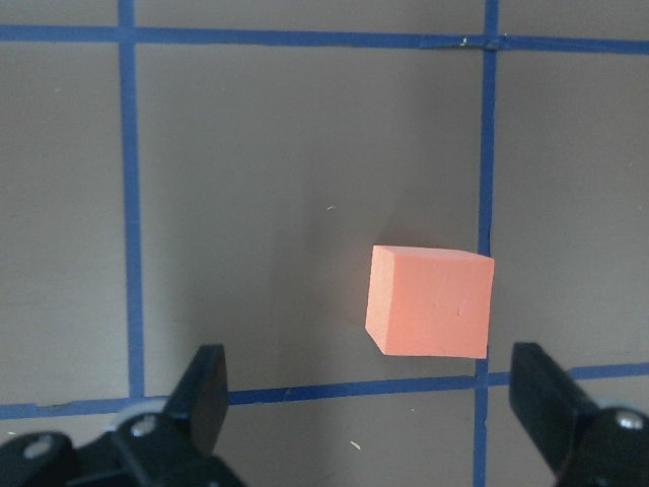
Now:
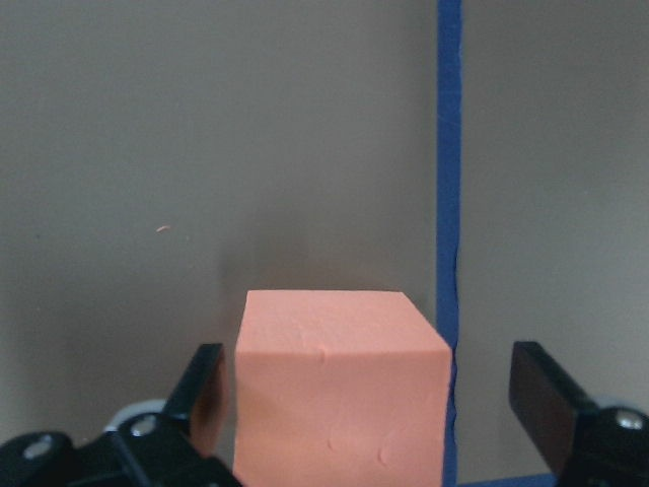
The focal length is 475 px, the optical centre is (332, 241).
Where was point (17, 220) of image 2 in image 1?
[255, 201]
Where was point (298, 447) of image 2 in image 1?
[419, 305]
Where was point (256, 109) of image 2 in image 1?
[383, 145]
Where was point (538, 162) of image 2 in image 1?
[536, 178]
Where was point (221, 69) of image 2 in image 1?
[366, 124]
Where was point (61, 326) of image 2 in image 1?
[271, 261]
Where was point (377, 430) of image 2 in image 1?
[457, 299]
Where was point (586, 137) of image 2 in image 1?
[563, 165]
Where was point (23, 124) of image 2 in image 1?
[264, 150]
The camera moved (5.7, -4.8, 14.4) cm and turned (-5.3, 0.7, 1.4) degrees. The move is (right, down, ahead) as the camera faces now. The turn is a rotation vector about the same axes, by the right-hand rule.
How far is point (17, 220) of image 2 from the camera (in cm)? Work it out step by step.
Match in image 1: (255, 201)
Lens distortion: small
Without the rotation = (255, 201) rotated by (5.3, -0.7, -1.4) degrees = (247, 158)
Disparity in x = 247 − 17 = 230 px
Pixels from centre = 247 − 332 = -85 px
Depth = (focal length × move right − pixels from centre × move ahead) ÷ disparity = (475 × 5.7 − (-85) × 14.4) ÷ 230 = (2707.5 − (-1224)) ÷ 230 = 3931.5 ÷ 230 = 17.1 cm
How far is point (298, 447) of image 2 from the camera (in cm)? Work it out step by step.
Match in image 1: (419, 305)
Lens distortion: small
Without the rotation = (419, 305) rotated by (5.3, -0.7, -1.4) degrees = (413, 259)
Disparity in y = 259 − 447 = -188 px
Pixels from centre = 259 − 241 = 18 px
Depth = (focal length × move down − pixels from centre × move ahead) ÷ disparity = (475 × (-4.8) − 18 × 14.4) ÷ (-188) = (-2280 − 259.2) ÷ (-188) = -2539.2 ÷ (-188) = 13.5 cm
